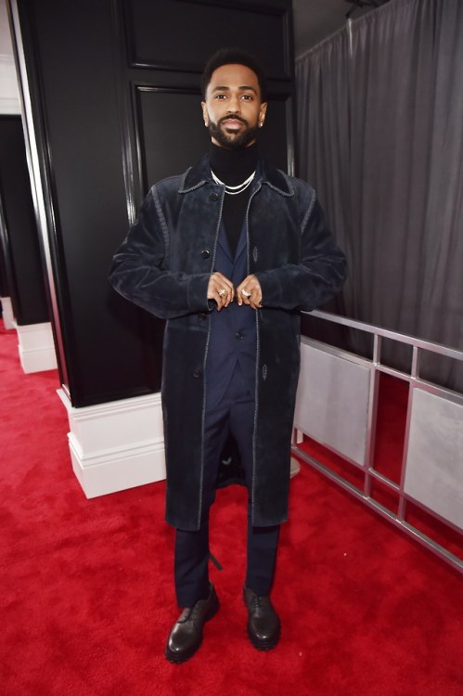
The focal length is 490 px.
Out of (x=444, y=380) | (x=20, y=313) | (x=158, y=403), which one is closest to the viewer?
(x=158, y=403)

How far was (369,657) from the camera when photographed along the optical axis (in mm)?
1554

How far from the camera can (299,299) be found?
4.53 ft

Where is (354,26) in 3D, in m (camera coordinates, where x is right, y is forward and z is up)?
(0.95, 3.80, 2.47)

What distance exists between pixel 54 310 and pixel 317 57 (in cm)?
336

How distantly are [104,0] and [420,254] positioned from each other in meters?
2.66

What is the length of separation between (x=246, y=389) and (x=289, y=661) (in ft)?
2.89

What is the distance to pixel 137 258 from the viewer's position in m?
1.44

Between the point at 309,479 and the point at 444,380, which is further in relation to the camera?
the point at 444,380

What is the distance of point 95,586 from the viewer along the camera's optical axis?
1898 mm

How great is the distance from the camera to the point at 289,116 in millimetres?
2463

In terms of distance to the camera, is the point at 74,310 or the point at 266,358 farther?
the point at 74,310

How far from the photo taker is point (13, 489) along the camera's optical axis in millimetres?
2627

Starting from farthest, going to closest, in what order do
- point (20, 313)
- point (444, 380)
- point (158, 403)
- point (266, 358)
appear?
point (20, 313), point (444, 380), point (158, 403), point (266, 358)

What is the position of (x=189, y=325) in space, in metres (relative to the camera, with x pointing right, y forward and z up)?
(-0.12, 1.40, 0.06)

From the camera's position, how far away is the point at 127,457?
2.56 m

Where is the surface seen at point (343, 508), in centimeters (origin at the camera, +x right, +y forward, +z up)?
(54, 236, -76)

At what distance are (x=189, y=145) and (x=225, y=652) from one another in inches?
82.6

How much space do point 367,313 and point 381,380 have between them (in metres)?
0.63

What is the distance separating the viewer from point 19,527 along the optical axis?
7.52ft

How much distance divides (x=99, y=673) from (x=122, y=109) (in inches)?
86.3

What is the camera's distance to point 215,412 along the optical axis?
1.43m
